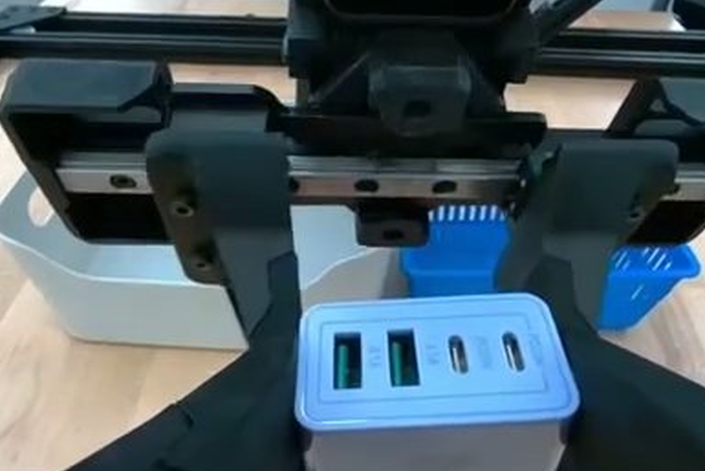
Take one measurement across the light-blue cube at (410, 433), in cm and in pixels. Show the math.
Actual size ≈ 4.0 cm
Edge pixels: (304, 439), (565, 425)
Size in pixels = √((565 − 304)² + (439 − 425)²) = 261 px
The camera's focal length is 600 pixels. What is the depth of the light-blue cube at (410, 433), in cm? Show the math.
Depth = focal length × actual size / size in pixels = 600 × 4.0 / 261 = 9.2 cm
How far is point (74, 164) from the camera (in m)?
0.14
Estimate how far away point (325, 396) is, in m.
0.09
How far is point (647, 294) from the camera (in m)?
0.31
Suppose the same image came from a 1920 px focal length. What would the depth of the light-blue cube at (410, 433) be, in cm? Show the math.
Depth = focal length × actual size / size in pixels = 1920 × 4.0 / 261 = 29.4 cm
